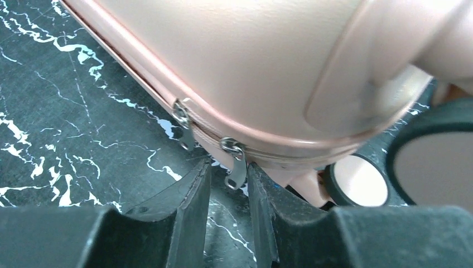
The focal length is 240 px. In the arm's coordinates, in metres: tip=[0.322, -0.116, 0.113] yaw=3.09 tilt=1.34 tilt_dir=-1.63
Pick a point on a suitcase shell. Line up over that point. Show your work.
Suitcase shell: at (289, 76)
Going straight down, the gripper lands at: (228, 165)
Error right in the image ≈ 0.022 m
Error up in the image ≈ 0.005 m
Image right, in the arm's axes = (cos(yaw), sin(yaw)) = (cos(3.09), sin(3.09)) = (-0.999, 0.052)
Image up, in the arm's axes = (-sin(yaw), cos(yaw)) = (-0.052, -0.999)
Move = error right × image right + error up × image up = 0.022 × (-0.999, 0.052) + 0.005 × (-0.052, -0.999) = (-0.022, -0.004) m
Goal = tip + move = (0.322, -0.116) + (-0.022, -0.004) = (0.300, -0.120) m
Length of the move = √((-0.022)² + (-0.004)²) = 0.022 m
Already lined up (within 0.02 m)? 0.022 ≥ 0.02, so no
